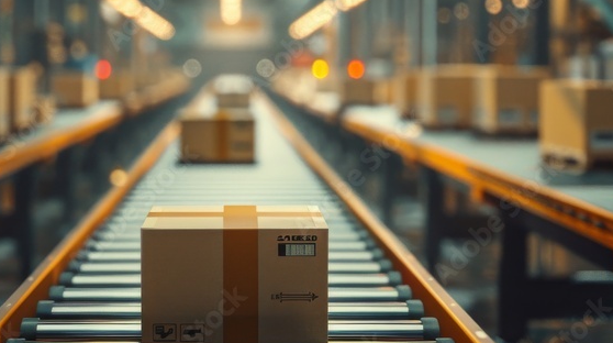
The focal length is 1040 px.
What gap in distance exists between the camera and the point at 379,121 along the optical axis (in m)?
14.3

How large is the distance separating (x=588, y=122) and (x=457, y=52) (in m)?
20.3

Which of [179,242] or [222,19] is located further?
[222,19]

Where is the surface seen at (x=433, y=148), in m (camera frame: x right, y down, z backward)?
(1.12, -0.20, -9.35)

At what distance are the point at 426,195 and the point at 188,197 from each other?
3.57 metres

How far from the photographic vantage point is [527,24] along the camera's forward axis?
23.9 meters

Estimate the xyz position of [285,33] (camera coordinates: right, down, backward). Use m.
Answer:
(-1.08, -6.95, -52.44)

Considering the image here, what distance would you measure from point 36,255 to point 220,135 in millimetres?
3128

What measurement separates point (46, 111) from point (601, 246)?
898 centimetres

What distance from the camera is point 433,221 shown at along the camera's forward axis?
31.2ft

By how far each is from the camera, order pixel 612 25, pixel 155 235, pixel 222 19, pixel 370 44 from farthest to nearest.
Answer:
1. pixel 222 19
2. pixel 370 44
3. pixel 612 25
4. pixel 155 235

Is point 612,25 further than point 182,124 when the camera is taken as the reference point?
Yes

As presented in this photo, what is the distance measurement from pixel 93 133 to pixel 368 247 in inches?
382

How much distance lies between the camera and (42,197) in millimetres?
14817

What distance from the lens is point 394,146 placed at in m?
11.0

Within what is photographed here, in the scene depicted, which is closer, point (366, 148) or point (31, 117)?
point (31, 117)

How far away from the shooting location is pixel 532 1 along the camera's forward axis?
39.3 ft

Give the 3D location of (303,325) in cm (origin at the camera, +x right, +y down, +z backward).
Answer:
(-1, 47, -318)

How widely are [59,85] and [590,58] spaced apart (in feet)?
33.6

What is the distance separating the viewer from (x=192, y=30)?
5212 centimetres

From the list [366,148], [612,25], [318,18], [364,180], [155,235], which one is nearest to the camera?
[155,235]

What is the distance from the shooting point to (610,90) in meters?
7.07

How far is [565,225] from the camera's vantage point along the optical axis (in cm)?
572
